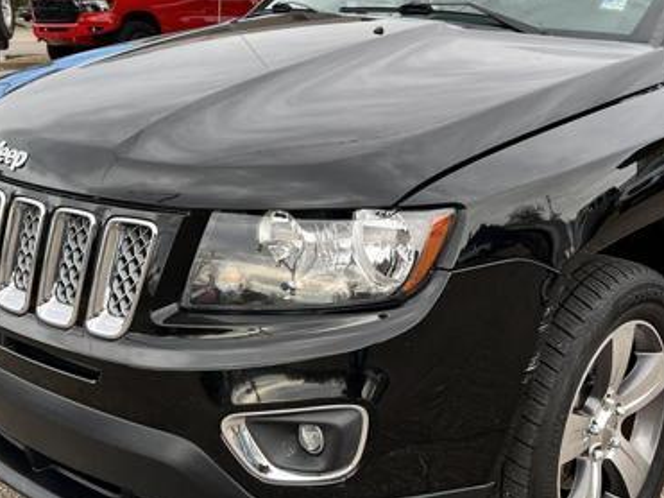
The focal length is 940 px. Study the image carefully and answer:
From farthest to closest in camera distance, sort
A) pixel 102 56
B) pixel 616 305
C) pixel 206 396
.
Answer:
pixel 102 56 → pixel 616 305 → pixel 206 396

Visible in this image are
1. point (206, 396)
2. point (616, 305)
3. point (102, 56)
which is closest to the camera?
point (206, 396)

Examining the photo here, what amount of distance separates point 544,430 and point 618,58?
3.08 feet

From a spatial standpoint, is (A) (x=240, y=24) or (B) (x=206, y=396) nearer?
(B) (x=206, y=396)

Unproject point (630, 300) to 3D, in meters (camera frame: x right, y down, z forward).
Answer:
(0.67, 0.12, 2.08)

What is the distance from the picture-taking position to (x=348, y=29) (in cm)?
272

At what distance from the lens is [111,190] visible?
184 cm

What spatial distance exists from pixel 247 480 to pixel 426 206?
60 centimetres

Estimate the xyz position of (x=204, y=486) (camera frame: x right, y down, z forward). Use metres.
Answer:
(-0.23, 0.43, 1.75)

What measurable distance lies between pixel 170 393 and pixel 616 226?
3.33ft

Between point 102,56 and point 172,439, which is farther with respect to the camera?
point 102,56

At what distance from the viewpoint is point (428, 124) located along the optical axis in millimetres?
1870

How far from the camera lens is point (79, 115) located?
2.12 meters

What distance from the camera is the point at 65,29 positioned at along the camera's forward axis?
1488 centimetres

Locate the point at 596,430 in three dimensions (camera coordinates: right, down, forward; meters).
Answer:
(0.62, 0.43, 2.18)

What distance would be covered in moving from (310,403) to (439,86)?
792mm

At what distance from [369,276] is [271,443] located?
1.18 ft

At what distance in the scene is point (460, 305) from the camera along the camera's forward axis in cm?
174

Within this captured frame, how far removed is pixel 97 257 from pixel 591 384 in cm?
113

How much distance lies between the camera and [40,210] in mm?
1950

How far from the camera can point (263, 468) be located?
176cm

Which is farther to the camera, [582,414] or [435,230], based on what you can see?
[582,414]

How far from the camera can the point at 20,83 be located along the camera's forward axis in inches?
100
